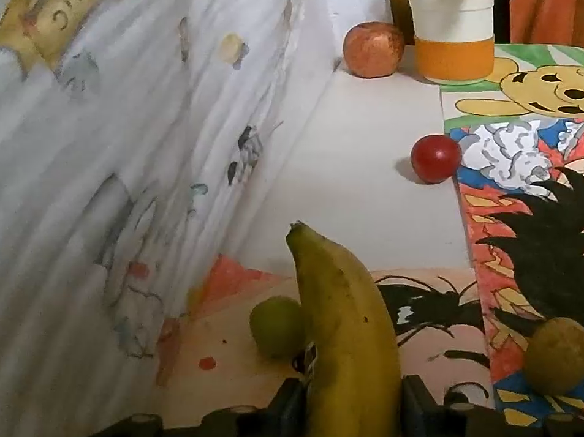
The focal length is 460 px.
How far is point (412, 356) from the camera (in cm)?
18.7
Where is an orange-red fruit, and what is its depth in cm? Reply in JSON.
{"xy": [373, 49], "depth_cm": 41.4}
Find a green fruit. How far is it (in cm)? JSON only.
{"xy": [277, 327], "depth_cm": 17.7}
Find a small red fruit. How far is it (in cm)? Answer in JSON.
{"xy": [434, 158], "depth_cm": 26.9}
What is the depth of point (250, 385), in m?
0.180
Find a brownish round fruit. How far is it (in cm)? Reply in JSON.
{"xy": [559, 355], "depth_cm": 15.0}
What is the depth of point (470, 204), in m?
0.258
